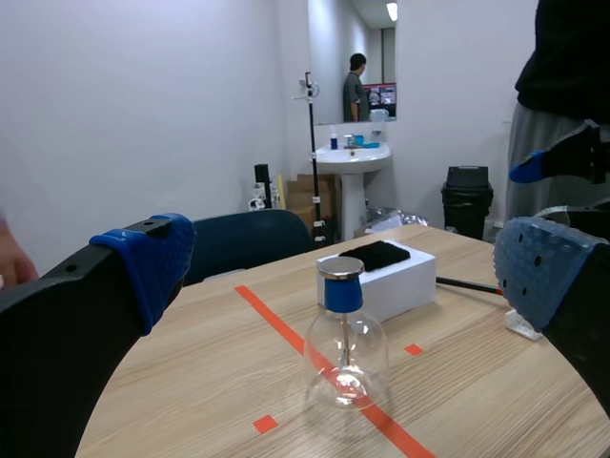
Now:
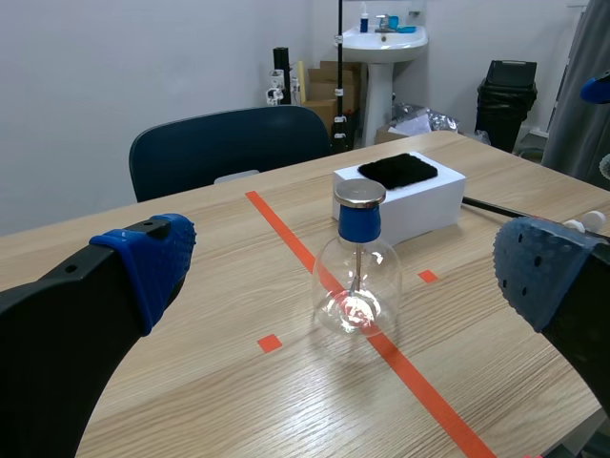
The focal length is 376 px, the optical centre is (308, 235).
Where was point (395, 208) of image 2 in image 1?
[375, 287]
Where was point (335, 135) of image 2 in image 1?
[316, 239]
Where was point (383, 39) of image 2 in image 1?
[352, 154]
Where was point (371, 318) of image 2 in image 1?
[363, 391]
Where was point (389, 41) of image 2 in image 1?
[357, 155]
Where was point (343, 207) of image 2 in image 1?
[327, 280]
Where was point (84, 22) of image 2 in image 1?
[86, 150]
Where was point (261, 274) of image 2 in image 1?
[253, 359]
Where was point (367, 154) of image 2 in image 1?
[346, 246]
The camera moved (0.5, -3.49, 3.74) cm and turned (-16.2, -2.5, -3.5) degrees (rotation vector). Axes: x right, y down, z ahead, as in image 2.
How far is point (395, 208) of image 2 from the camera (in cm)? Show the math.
Same point in image 1: (375, 287)
Lens distortion: small
Without the rotation = (375, 287) rotated by (16.2, 2.5, 3.5) degrees = (392, 185)
Disparity in y = 185 - 208 = -23 px
Pixels from centre = 185 - 235 = -50 px
Depth = (focal length * move down - pixels from centre * move ahead) / disparity = (376 * (-3.49) - (-50) * 3.74) / (-23) = (-1312.24 - (-187)) / (-23) = -1125.24 / (-23) = 48.9 cm
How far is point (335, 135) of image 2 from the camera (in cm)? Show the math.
Same point in image 1: (316, 239)
Lens distortion: small
Without the rotation = (316, 239) rotated by (16.2, 2.5, 3.5) degrees = (336, 131)
Disparity in y = 131 - 135 = -4 px, too small to triangulate
Depth by eye ≈ 212.2 cm
